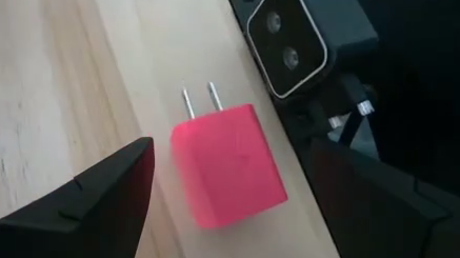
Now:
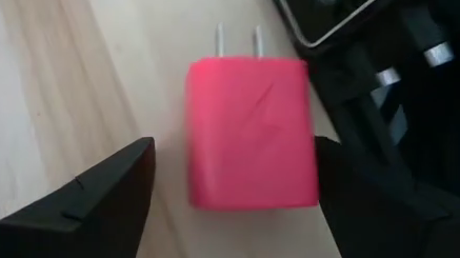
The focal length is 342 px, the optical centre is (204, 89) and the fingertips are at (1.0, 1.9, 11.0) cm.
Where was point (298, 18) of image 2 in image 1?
[270, 76]
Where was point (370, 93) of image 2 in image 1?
[327, 133]
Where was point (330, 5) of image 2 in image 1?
[293, 69]
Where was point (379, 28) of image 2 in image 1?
[327, 87]
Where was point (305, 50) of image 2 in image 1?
[277, 99]
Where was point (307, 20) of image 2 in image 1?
[277, 79]
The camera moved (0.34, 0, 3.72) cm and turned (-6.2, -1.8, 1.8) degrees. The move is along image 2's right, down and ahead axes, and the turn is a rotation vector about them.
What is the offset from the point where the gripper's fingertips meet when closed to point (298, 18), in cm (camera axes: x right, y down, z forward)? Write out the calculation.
Match in image 1: (270, 76)
Lens distortion: small
Without the rotation = (270, 76) rotated by (6.2, 1.8, -1.8) degrees = (281, 36)
Shift in y = 36 - 18 = 18 px
Pixels from centre = 36 - 89 = -53 px
Depth = (focal length × move down - pixels from centre × move ahead) / shift = (342 × 0 - (-53) × 3.72) / 18 = (0 - (-197.16)) / 18 = 197.16 / 18 = 11.0 cm
Right of the camera = (x - centre x) × depth / focal length = (298 - 204) × 11.0 / 342 = 3.0 cm
Down from the camera = (y - centre y) × depth / focal length = (18 - 89) × 11.0 / 342 = -2.3 cm
Offset = (right, down, depth) - fingertips = (3.0, -2.3, 11.0) - (1.0, 1.9, 11.0) = (2.0, -4.2, 0.0) cm
Is that point where the fingertips would close? no
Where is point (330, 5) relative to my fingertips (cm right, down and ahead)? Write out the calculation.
Match in image 1: (293, 69)
Lens distortion: small
Without the rotation = (293, 69) rotated by (6.2, 1.8, -1.8) degrees = (305, 28)
Shift in x = 305 - 330 = -25 px
Pixels from centre = 305 - 204 = 101 px
Depth = (focal length × move right - pixels from centre × move ahead) / shift = (342 × 0.34 - 101 × 3.72) / (-25) = (116.28 - 375.72) / (-25) = -259.44 / (-25) = 10.4 cm
Right of the camera = (x - centre x) × depth / focal length = (330 - 204) × 10.4 / 342 = 3.8 cm
Down from the camera = (y - centre y) × depth / focal length = (5 - 89) × 10.4 / 342 = -2.6 cm
Offset = (right, down, depth) - fingertips = (3.8, -2.6, 10.4) - (1.0, 1.9, 11.0) = (2.8, -4.5, -0.6) cm
Is that point where the fingertips would close? no
